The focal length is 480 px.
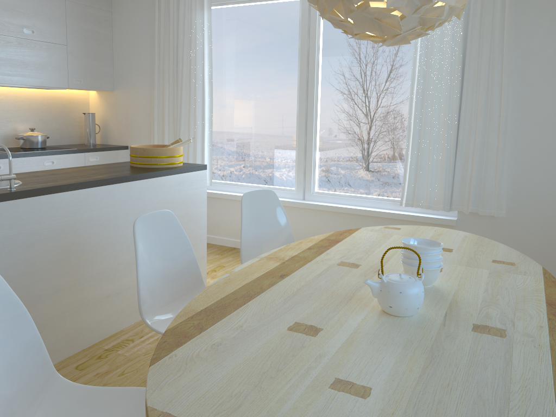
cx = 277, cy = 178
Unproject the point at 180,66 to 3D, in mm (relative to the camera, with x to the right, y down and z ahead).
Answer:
(-971, -1112, 4786)

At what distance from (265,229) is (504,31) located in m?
2.29

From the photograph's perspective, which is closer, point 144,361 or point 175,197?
point 144,361

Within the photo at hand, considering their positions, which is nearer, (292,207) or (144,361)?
(144,361)

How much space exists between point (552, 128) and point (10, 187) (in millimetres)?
3479

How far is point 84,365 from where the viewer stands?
8.33 ft

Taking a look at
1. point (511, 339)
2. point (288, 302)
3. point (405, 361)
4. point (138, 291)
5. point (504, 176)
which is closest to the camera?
point (405, 361)

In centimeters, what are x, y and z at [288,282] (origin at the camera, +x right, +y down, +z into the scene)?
(4, 38, 177)

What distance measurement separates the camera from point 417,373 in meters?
1.16

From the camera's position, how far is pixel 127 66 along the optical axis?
5220 millimetres

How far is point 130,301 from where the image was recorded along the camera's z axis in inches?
119

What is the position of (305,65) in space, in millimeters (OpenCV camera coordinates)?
(252, -1012, 4333)

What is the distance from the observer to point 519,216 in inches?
142

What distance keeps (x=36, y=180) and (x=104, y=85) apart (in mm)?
2854

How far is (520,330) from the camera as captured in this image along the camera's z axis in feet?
4.63

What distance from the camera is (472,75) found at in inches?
142

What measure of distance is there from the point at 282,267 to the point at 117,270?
1386 millimetres

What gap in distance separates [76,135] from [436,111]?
12.8ft

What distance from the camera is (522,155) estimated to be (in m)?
3.56

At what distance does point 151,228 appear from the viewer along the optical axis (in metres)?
2.10

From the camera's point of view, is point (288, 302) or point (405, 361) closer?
point (405, 361)

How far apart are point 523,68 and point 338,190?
1.76 metres

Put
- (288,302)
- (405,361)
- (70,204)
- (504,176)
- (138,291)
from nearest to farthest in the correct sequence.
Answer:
(405,361) < (288,302) < (138,291) < (70,204) < (504,176)
